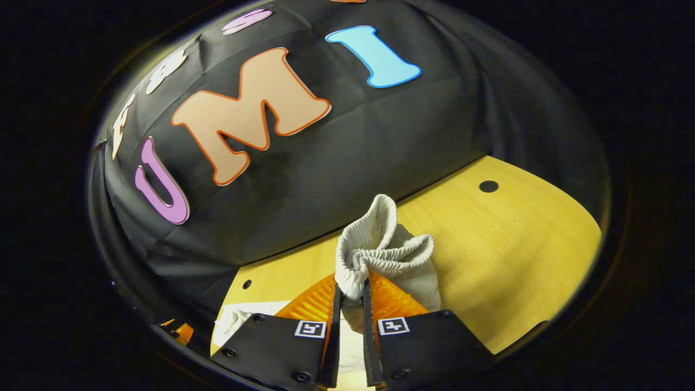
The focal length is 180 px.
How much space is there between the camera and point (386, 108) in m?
0.382

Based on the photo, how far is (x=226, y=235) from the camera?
0.470 m

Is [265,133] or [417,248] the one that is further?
[265,133]

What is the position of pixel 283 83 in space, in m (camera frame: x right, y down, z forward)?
(-0.159, -0.327, 0.316)

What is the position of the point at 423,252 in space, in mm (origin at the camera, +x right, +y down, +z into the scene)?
(79, 62, 162)

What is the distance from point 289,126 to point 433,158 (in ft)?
1.318

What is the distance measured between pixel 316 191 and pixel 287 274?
12.04 inches

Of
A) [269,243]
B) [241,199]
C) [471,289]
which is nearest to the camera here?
[471,289]

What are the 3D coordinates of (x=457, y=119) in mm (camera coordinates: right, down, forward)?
(336, -279, 400)

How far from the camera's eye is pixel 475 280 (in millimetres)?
205

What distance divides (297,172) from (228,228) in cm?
31.9

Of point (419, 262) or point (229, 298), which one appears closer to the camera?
point (419, 262)

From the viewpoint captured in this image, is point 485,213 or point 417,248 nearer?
point 417,248

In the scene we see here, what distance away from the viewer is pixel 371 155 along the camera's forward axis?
428 mm

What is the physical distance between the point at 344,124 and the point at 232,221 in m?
0.457

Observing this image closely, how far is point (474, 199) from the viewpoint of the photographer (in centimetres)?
36.1

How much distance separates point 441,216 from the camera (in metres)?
0.386

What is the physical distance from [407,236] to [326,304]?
5.46 inches

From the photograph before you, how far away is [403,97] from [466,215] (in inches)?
14.77

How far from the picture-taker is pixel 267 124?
354 millimetres

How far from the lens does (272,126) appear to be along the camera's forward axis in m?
0.360

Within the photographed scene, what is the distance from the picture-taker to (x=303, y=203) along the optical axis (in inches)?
18.42

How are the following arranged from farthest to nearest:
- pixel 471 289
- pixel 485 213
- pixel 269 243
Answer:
pixel 269 243, pixel 485 213, pixel 471 289
